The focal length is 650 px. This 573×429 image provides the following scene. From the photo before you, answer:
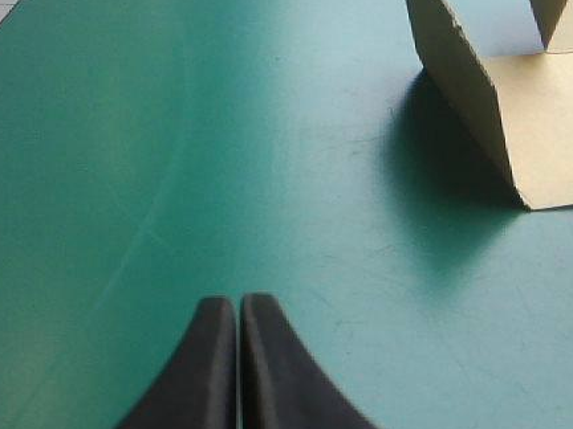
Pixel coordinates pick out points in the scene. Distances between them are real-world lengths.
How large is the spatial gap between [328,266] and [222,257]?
5.9 centimetres

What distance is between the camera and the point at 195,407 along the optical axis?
0.081 meters

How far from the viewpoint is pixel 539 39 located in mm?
578

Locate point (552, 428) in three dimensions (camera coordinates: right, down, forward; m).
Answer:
(0.113, 0.091, 0.302)

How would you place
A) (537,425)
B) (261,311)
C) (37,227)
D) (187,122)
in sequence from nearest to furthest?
(261,311)
(537,425)
(37,227)
(187,122)

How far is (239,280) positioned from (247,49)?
26.3 cm

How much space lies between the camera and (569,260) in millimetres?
380

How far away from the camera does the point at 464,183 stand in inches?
16.84

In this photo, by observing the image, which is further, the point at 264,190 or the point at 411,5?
the point at 411,5

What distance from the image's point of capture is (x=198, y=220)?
390mm

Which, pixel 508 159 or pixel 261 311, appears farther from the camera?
pixel 508 159

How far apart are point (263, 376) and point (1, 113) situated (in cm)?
44.0

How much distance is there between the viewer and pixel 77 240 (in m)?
0.372

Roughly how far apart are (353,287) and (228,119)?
176mm

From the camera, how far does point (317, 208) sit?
0.403 metres

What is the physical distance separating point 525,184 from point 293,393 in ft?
1.238

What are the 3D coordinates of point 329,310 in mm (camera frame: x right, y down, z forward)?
(22, 49, 343)

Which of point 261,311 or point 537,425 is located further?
point 537,425

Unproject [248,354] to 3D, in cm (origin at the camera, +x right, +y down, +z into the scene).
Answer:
(-0.6, 2.0, 9.8)

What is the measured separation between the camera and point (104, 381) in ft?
1.003

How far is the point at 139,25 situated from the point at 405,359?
0.398 metres

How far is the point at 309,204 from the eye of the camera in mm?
404

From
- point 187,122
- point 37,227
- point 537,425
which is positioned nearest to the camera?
point 537,425
